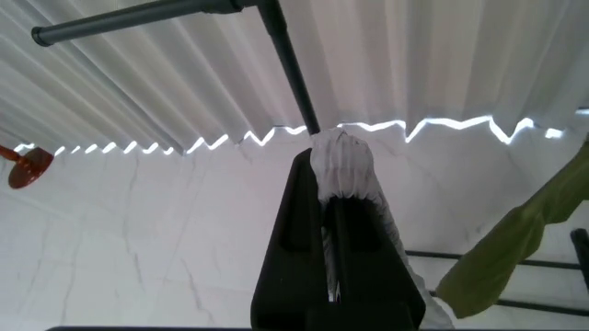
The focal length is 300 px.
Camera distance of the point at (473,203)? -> approximately 123 cm
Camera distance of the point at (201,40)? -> approximately 122 cm
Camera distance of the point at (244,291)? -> approximately 131 cm
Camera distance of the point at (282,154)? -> approximately 167 cm
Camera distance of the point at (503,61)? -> approximately 106 cm
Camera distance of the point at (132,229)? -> approximately 169 cm
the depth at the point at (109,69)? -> approximately 141 cm
